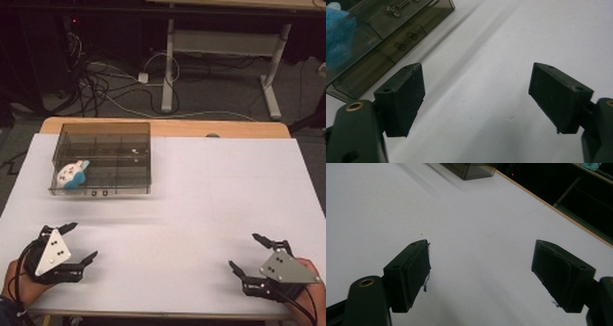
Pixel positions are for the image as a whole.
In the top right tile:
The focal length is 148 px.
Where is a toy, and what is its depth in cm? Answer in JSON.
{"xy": [337, 37], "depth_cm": 12.2}
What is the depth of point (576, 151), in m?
0.10
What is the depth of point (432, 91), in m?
0.17
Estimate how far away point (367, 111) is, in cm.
6.4
